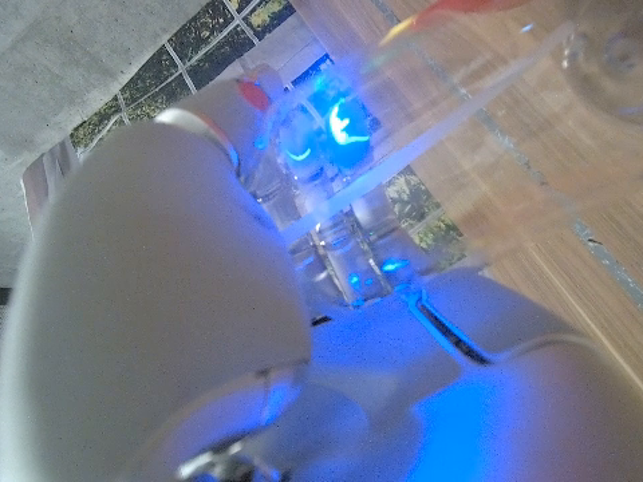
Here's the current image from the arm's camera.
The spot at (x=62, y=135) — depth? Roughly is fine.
about 900 mm
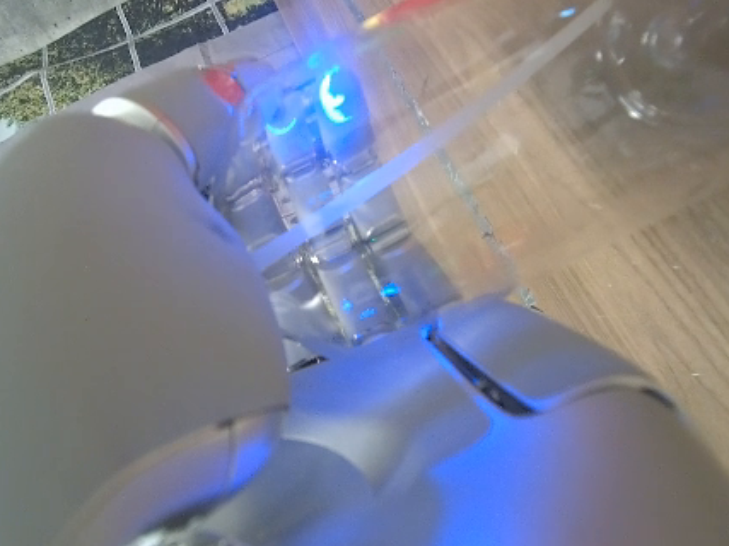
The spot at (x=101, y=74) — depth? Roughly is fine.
about 743 mm
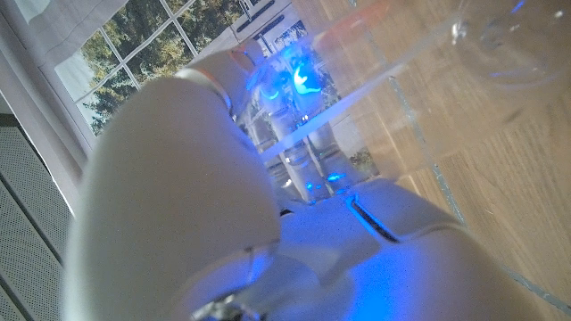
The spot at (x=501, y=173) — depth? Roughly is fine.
about 210 mm
